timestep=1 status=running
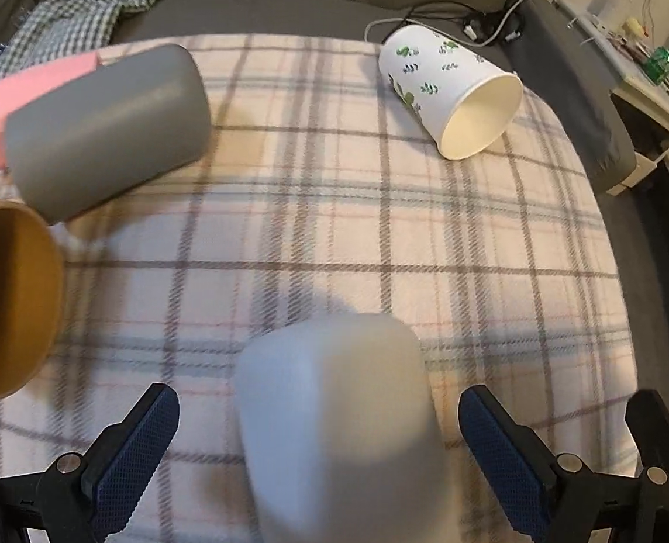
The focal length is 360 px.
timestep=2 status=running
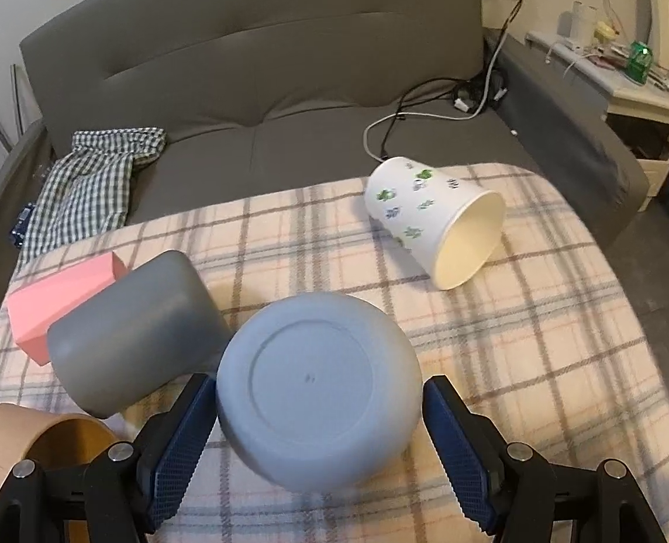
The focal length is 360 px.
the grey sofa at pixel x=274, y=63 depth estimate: 69.9 centimetres.
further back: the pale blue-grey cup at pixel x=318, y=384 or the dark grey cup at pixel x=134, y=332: The dark grey cup.
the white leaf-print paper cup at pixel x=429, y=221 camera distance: 20.2 centimetres.
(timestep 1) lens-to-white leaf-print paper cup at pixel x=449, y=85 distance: 17.6 centimetres.
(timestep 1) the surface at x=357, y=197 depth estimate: 19.9 centimetres.
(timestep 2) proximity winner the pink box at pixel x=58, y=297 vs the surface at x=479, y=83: The pink box at pixel x=58, y=297.
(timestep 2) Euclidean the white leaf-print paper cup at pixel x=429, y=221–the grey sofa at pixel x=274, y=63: 68.6 centimetres.
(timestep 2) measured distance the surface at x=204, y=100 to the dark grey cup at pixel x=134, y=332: 73.8 centimetres.
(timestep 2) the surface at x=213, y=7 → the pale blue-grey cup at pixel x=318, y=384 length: 81.7 centimetres.
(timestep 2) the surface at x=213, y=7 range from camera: 58.9 centimetres.
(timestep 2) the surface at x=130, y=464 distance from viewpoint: 6.3 centimetres.
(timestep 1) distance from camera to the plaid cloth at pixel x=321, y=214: 19.1 centimetres.
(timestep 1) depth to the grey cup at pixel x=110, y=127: 13.0 centimetres.
